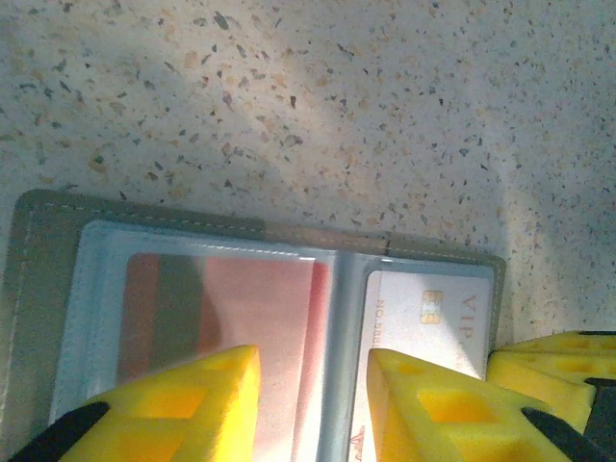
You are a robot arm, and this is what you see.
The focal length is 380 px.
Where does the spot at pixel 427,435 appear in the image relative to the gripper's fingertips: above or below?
below

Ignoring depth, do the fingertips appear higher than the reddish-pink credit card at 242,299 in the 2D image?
no

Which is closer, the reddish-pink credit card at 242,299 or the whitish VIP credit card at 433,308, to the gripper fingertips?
the reddish-pink credit card

